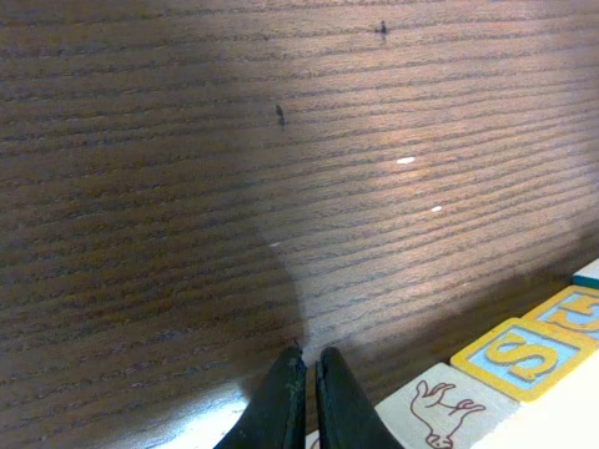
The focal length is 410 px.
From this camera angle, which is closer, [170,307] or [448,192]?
[170,307]

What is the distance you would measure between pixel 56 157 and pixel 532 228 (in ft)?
0.454

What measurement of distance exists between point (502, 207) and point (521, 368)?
0.049m

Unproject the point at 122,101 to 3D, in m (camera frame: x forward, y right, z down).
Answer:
(0.086, -0.037, -0.026)

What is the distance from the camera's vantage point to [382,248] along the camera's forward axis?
0.370 ft

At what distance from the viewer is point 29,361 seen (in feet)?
0.275

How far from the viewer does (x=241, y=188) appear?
0.097 meters

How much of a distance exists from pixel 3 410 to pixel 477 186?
0.132m

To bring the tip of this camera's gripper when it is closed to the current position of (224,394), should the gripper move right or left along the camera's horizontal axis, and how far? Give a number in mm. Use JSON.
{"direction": "left", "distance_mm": 20}

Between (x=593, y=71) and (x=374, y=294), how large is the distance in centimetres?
11.5

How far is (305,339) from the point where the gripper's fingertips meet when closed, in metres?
0.012

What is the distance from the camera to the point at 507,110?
0.414ft

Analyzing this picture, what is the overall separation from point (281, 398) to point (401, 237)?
6.2 centimetres

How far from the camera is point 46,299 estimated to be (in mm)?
84

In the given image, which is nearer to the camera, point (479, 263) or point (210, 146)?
point (210, 146)

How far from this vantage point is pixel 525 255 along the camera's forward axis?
0.134 meters

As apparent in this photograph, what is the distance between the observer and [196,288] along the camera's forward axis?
9.5 centimetres

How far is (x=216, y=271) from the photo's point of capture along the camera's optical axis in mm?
96

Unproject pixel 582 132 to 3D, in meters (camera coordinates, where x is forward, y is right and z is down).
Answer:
(0.140, 0.100, -0.033)

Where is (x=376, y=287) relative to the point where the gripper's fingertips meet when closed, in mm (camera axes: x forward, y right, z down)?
(18, 20, -16)

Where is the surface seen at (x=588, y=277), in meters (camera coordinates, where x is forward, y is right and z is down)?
(0.136, 0.100, 0.018)

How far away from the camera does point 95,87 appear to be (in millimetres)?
84

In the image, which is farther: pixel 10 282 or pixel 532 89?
pixel 532 89

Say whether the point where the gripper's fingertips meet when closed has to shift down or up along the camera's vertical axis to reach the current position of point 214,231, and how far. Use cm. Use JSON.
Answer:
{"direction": "up", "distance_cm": 3.2}

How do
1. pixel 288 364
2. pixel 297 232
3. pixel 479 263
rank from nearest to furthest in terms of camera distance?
pixel 288 364, pixel 297 232, pixel 479 263

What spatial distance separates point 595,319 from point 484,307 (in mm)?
31

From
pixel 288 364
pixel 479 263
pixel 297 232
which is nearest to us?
pixel 288 364
